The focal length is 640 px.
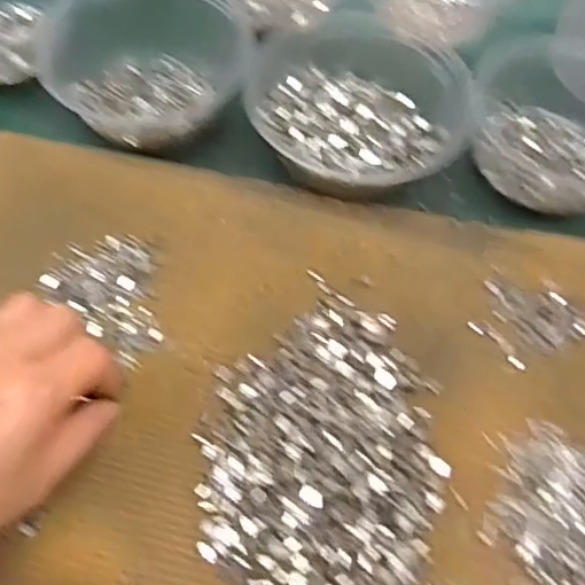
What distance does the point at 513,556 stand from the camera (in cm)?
32.7

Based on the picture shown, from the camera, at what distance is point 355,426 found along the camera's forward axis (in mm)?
329

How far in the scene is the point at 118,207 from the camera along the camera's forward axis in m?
0.39

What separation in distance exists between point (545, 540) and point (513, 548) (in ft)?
0.05

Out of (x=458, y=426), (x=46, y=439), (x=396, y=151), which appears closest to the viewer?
(x=46, y=439)

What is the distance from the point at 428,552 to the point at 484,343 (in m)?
0.11

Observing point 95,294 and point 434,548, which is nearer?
point 434,548

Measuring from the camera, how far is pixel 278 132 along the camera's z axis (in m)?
0.38

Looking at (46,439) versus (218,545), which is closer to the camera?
(46,439)

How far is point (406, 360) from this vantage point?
14.26 inches

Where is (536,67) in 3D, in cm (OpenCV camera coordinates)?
(18.1, -16.9, 48.1)

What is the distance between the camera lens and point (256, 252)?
388 millimetres

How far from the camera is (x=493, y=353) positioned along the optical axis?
0.37 metres

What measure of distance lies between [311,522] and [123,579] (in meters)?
0.09

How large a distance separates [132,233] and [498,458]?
23.3 cm

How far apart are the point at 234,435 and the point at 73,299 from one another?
119 mm

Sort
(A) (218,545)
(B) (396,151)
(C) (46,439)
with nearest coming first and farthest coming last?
1. (C) (46,439)
2. (A) (218,545)
3. (B) (396,151)

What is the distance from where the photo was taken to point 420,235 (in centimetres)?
40.2

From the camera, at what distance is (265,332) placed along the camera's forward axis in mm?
363

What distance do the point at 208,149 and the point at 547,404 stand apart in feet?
0.81

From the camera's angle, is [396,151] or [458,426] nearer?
[458,426]

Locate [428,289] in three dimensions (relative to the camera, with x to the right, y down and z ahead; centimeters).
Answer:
(7.8, -0.3, 38.5)

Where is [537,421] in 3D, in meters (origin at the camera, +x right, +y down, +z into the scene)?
(0.124, 0.064, 0.355)
